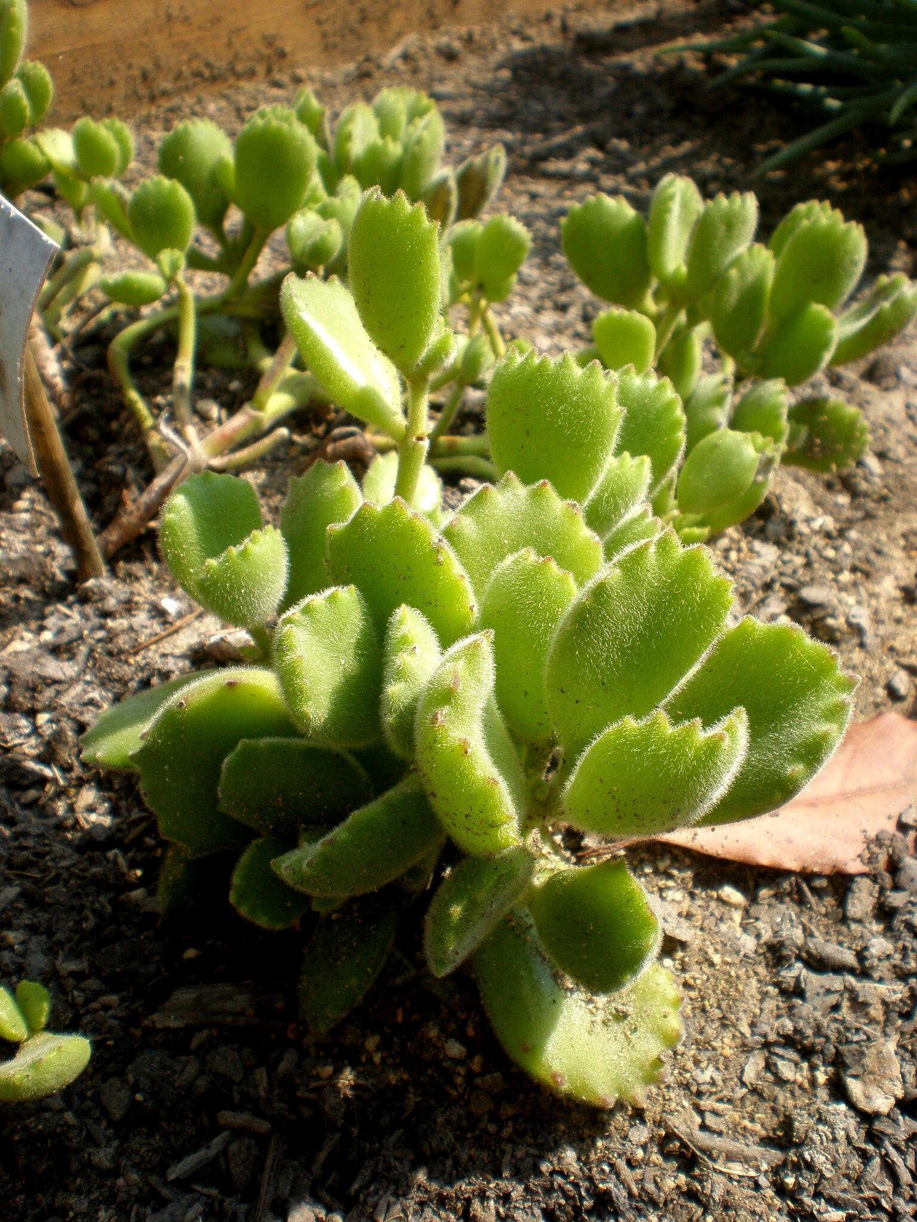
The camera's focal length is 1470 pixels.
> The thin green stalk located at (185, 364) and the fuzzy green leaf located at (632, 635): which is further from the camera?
the thin green stalk
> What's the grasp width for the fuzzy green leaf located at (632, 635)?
3.3 centimeters
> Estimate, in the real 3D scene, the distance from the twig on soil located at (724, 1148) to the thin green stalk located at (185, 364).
24.0 centimeters
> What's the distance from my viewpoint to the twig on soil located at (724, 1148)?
28.5 centimeters
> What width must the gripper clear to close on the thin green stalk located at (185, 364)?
0.5 centimeters
